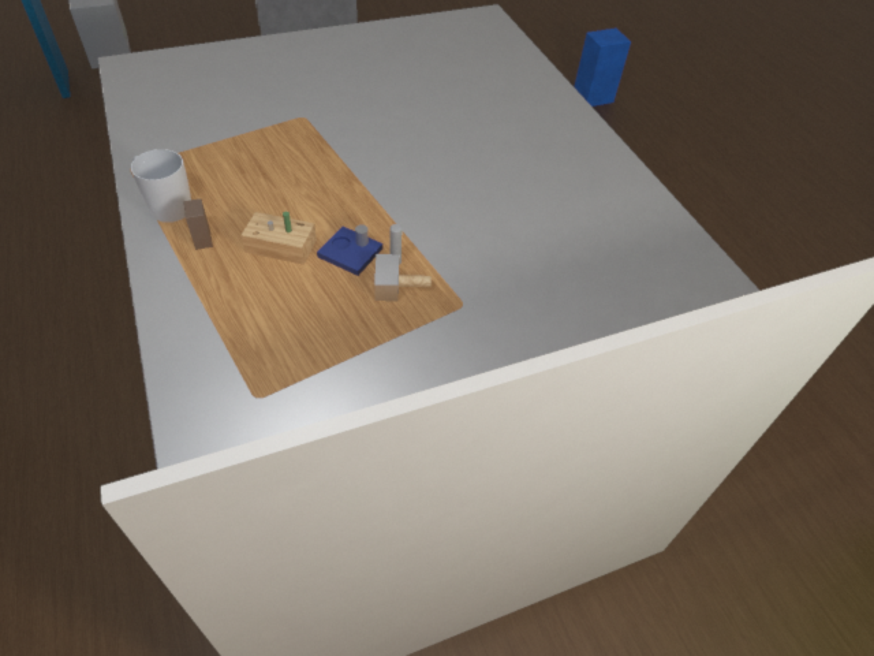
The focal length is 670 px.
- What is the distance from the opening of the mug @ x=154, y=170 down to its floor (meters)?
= 0.098
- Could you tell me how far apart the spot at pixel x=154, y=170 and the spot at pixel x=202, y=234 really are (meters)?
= 0.173
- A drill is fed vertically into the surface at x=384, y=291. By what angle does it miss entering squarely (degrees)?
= 88
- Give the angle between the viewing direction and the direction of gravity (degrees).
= 39
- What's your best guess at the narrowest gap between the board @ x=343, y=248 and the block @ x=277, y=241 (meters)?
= 0.016
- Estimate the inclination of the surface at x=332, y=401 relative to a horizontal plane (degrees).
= 0
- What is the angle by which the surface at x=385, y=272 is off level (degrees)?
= 0
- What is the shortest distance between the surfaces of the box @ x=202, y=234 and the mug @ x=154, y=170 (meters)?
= 0.040
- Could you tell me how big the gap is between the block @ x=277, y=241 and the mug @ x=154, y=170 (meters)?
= 0.132
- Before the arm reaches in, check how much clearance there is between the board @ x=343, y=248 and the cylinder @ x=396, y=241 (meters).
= 0.027
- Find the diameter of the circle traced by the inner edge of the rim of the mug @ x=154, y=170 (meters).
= 0.083
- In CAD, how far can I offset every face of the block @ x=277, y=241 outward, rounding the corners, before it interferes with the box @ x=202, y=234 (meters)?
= 0.058
